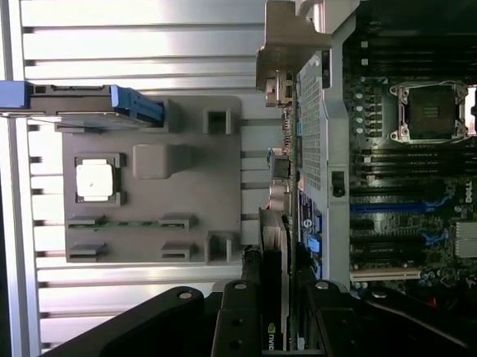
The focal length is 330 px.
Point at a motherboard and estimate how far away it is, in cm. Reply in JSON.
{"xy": [436, 103], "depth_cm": 39.3}
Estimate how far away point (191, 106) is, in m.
0.401
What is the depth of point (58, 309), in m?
0.413
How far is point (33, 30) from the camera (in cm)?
39.9
